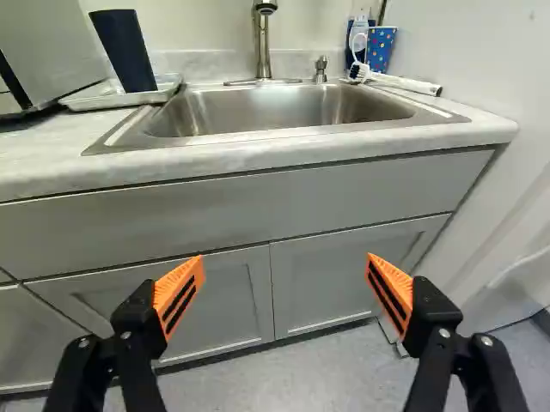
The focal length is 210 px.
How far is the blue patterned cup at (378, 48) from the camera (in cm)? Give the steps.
Physical size: about 7.7 cm
Edges: (367, 48), (392, 50)
Size in the image = sqrt((392 - 367)^2 + (50 - 48)^2) = 25 px
Distance = focal length * physical size / size in the image = 210 * 7.7 / 25 = 64.7 cm
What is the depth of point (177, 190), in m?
0.302
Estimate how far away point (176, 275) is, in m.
0.146
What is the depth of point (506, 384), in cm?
8.0
